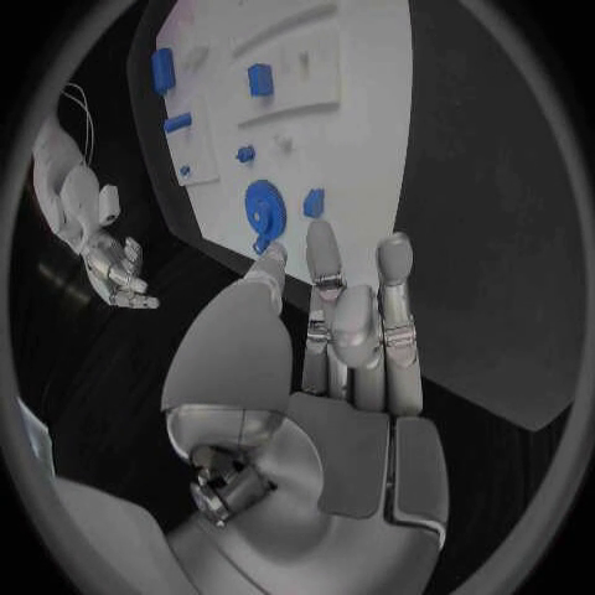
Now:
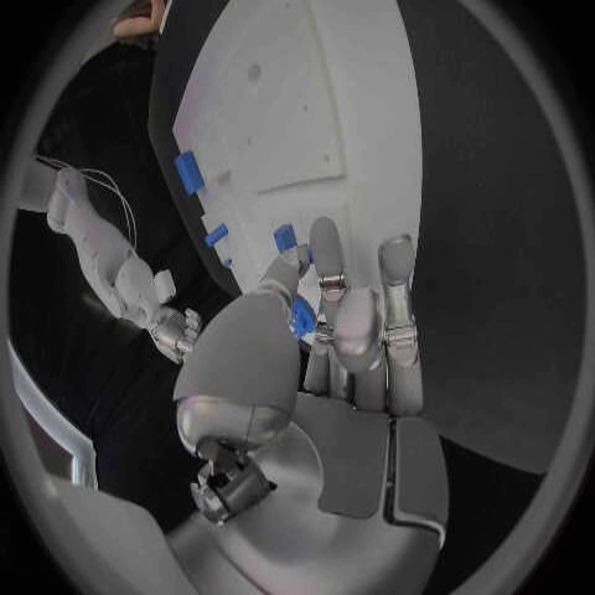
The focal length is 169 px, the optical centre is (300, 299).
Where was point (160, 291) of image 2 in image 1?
[102, 209]
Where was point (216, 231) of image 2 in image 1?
[177, 118]
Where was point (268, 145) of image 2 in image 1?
[262, 0]
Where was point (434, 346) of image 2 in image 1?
[446, 229]
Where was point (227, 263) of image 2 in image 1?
[183, 173]
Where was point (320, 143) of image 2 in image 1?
out of view
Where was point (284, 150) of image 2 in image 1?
out of view
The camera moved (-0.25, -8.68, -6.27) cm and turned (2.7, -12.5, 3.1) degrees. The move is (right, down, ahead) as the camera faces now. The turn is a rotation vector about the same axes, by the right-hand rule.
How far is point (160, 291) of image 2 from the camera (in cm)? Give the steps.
Same point in image 1: (102, 209)
Lens distortion: too large to triangulate
Depth ≈ 28.4 cm
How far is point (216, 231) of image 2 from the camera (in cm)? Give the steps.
Same point in image 1: (177, 118)
Lens distortion: too large to triangulate
Depth ≈ 23.8 cm
